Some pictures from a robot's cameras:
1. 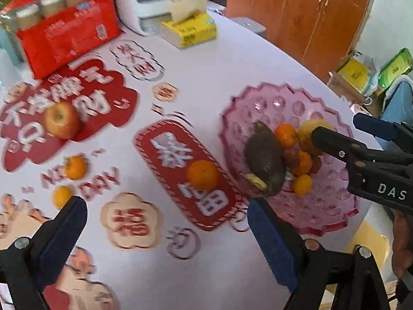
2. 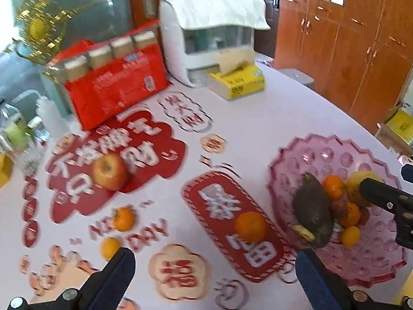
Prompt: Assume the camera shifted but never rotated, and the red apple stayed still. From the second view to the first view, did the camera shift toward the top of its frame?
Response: No

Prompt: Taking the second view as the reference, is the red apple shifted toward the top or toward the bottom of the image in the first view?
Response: Toward the top

